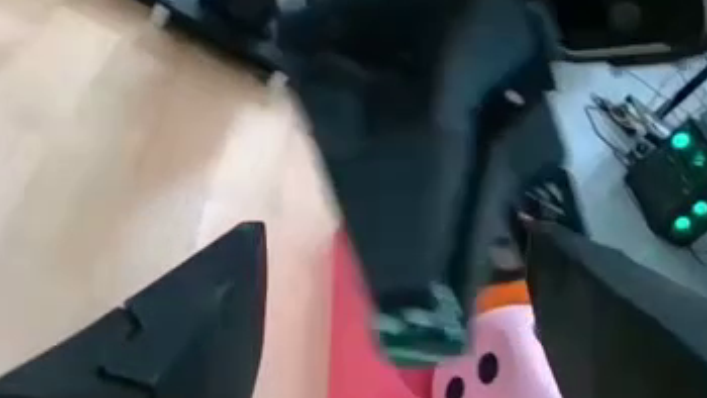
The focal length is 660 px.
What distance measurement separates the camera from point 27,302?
29.5 centimetres

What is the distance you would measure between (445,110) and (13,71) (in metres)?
0.322

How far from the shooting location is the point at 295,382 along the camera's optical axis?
1.158ft

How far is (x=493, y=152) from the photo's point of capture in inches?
6.28

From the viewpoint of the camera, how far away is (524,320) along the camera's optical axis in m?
0.366

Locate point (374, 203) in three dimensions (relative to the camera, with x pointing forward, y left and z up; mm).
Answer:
(147, -5, -1)

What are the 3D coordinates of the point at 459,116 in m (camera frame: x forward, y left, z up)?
(0.157, -0.025, 0.020)

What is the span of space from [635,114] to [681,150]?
71.0cm

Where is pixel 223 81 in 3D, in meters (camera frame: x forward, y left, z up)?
(0.499, 0.100, 0.091)

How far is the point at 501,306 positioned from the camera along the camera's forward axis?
14.82 inches

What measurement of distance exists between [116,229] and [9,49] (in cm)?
14.1

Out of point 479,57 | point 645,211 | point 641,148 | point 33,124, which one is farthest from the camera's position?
point 641,148

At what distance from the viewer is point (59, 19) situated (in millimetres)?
435

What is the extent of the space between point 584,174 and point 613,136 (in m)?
0.804

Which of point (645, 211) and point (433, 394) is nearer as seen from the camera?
point (433, 394)

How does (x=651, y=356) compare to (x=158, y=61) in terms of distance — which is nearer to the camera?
(x=651, y=356)

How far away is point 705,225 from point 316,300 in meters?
3.379

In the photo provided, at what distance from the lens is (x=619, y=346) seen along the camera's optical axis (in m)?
0.081

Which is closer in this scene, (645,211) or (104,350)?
(104,350)

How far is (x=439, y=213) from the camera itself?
142 millimetres

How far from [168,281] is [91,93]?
361mm

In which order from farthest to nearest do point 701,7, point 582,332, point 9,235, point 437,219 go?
point 9,235 → point 701,7 → point 437,219 → point 582,332

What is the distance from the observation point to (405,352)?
0.138m
